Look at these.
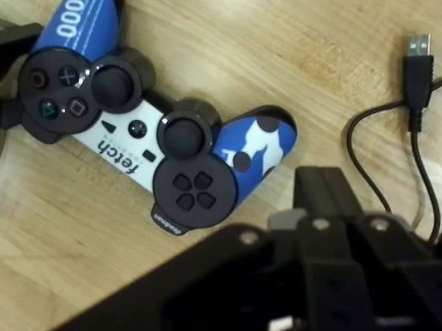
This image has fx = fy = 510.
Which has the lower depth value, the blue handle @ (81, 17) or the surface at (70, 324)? the surface at (70, 324)
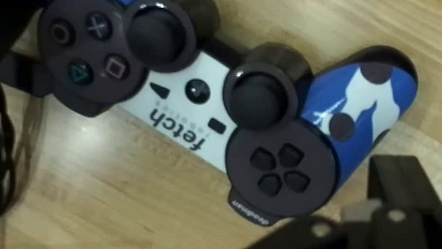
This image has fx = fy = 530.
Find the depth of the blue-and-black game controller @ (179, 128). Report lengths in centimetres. 22.6 cm
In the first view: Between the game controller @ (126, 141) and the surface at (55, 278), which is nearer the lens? the game controller @ (126, 141)
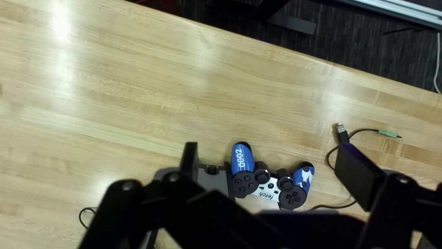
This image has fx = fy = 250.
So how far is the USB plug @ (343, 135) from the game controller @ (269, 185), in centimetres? 16.2 cm
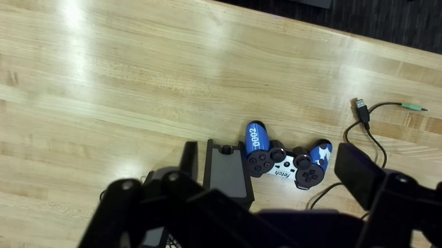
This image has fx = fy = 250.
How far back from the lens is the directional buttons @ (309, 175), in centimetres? 43.1 cm
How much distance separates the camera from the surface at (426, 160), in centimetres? 47.0 cm
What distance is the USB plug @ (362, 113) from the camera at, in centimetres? 43.5 cm
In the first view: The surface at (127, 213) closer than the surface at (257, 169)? no
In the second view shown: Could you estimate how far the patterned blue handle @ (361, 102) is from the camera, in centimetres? 20.6 cm
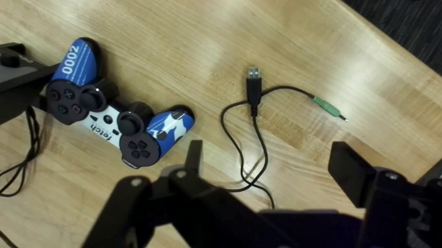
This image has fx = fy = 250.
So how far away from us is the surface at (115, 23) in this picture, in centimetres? 27.8 cm
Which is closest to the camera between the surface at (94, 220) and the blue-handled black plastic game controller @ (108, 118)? the blue-handled black plastic game controller @ (108, 118)
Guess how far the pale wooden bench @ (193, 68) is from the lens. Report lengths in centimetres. 28.9 cm
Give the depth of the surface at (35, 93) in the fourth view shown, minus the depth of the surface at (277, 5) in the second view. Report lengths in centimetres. 20.5 cm
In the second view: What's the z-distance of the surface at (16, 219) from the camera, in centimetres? 31.4 cm
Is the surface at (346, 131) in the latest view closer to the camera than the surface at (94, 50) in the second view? no
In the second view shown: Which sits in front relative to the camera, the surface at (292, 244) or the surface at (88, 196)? the surface at (292, 244)
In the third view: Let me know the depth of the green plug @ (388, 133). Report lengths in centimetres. 46.8 cm
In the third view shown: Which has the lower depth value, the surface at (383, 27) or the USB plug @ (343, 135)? the USB plug @ (343, 135)
